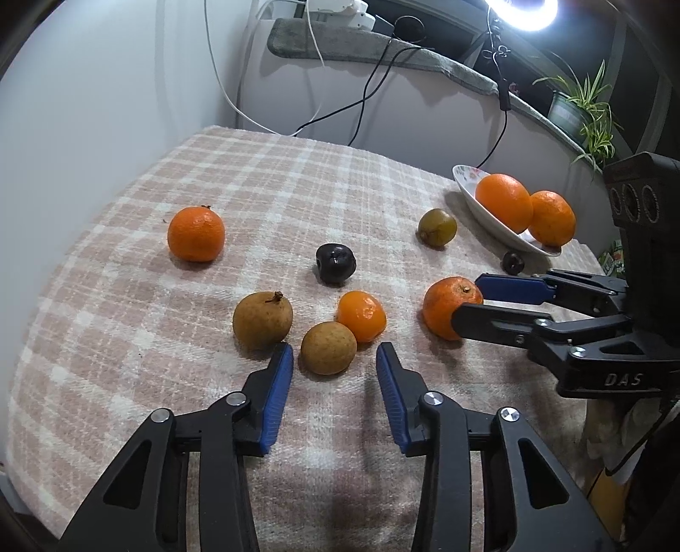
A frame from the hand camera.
Determine whether the surface at column 299, row 485 is positioned farther from the camera than the plaid-clothed table located at column 297, row 178. Answer yes or no.
no
Determine whether the surface at column 536, row 344 is positioned farther from the camera than the surface at column 478, row 91. Answer yes or no.
no
Determine whether the surface at column 315, row 172 is positioned farther from the camera than the surface at column 407, row 335. Answer yes or no.
yes
Tell me the distance from the camera to the surface at column 353, row 415. Answer in a sentence.
The distance between the camera and the surface at column 353, row 415 comes out to 110 mm.
Estimate the distance from the camera to the surface at column 262, row 307. Answer in a sentence.
The distance between the camera and the surface at column 262, row 307 comes out to 112 mm.
